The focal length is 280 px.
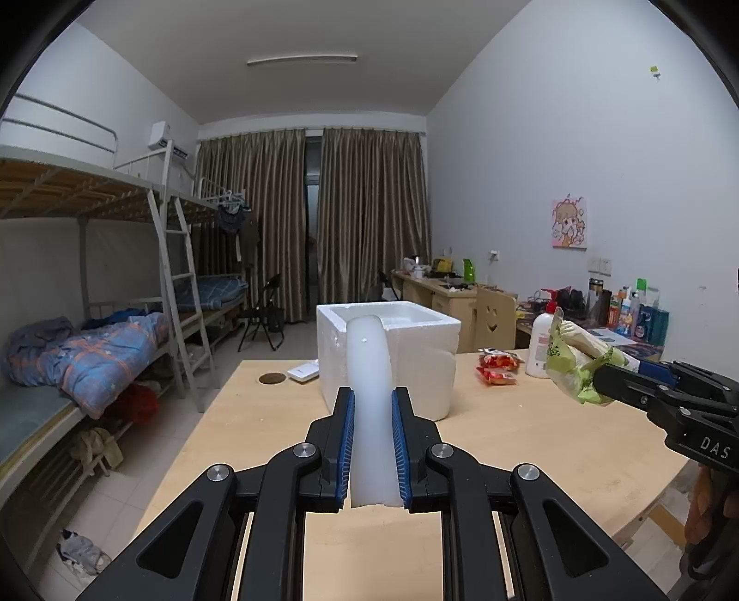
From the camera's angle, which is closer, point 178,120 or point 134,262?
point 134,262

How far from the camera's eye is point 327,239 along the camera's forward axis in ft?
11.51

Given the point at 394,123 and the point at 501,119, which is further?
the point at 394,123

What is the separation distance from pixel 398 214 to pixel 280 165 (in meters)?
1.73

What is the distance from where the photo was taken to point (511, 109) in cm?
152.3

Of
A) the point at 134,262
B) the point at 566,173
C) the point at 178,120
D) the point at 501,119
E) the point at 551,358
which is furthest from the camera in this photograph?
the point at 178,120

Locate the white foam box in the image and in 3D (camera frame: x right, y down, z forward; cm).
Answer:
(416, 361), at (5.9, 5.2, 37.0)

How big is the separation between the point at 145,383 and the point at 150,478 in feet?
2.76

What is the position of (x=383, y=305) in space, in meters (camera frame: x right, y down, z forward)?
(0.021, -0.029, 0.508)

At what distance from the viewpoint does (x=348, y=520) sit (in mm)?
233

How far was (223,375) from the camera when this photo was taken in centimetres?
209.6

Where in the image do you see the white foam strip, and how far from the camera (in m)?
[372, 393], 0.125 m

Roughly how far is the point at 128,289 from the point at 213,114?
266.4cm

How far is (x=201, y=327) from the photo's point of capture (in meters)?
1.77

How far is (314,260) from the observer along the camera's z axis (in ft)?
12.29

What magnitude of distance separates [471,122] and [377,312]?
8.914ft

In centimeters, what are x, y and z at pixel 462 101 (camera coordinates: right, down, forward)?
(96.4, -235.3, 224.4)

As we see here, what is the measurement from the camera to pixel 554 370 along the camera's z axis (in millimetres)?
134

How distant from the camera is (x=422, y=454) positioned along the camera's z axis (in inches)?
3.11
